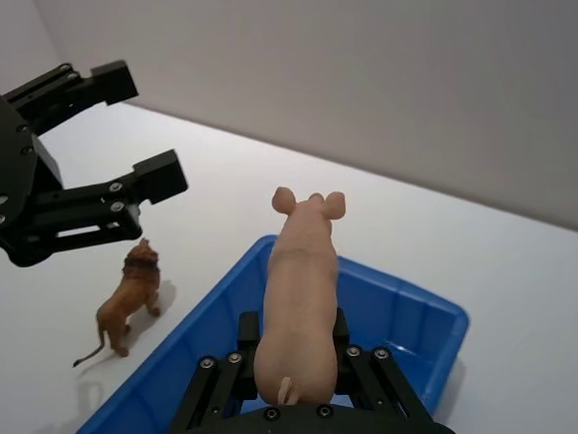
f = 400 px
From the lens, the pig @ (302, 283) is about 153 millimeters away.
Seen from the camera, point (565, 34) lies at a depth of 345 millimeters.
The distance between the lens and point (366, 419) is 112 millimeters.
The estimated depth of the box @ (403, 314) from the camera is 305 millimeters.
The estimated distance from the pig @ (302, 283) to point (565, 34) is 352 millimeters.
The depth of the reddish-brown lion doll @ (130, 294) is 347 millimeters.
In this photo, of point (435, 222) and point (133, 356), the more distant one is point (435, 222).
The camera sees point (125, 333) at a depth of 367 millimeters.
